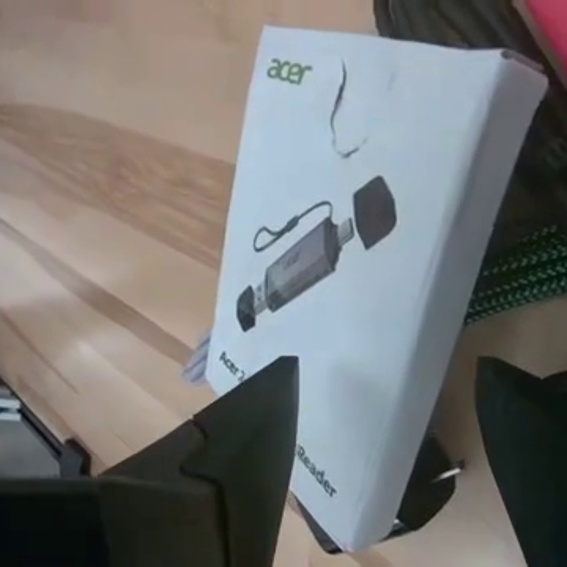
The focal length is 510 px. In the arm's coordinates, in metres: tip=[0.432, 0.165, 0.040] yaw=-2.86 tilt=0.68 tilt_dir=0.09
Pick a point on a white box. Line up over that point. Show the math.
White box: pixel (363, 270)
Spot straight below the gripper: (395, 372)
Error right in the image ≈ -0.011 m
Error up in the image ≈ 0.021 m
Image right, in the arm's axes = (cos(yaw), sin(yaw)) = (cos(-2.86), sin(-2.86)) = (-0.961, -0.278)
Image up, in the arm's axes = (-sin(yaw), cos(yaw)) = (0.278, -0.961)
Move = error right · image right + error up · image up = -0.011 · (-0.961, -0.278) + 0.021 · (0.278, -0.961) = (0.016, -0.017) m
Target = tip + move = (0.432, 0.165) + (0.016, -0.017) = (0.448, 0.148) m
Distance to move = √(0.016² + (-0.017)²) = 0.023 m
Already lined up (within 0.02 m)? 0.023 ≥ 0.02, so no
